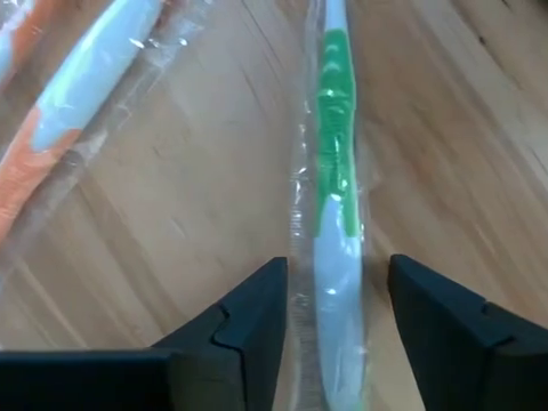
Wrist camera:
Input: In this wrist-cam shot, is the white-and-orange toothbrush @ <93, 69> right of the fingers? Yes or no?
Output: No
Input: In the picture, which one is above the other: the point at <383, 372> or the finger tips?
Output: In the picture, the finger tips are above the point at <383, 372>.
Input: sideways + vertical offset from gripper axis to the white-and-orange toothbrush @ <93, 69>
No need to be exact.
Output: To line the gripper up with the white-and-orange toothbrush @ <93, 69> in its own frame, it should move 0.08 meters left and 0.06 meters up.
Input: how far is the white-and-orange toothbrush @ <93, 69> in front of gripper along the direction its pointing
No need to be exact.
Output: The approach-axis offset between the TCP and the white-and-orange toothbrush @ <93, 69> is 0.02 meters.
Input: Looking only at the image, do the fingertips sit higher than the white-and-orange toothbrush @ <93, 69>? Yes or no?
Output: No.
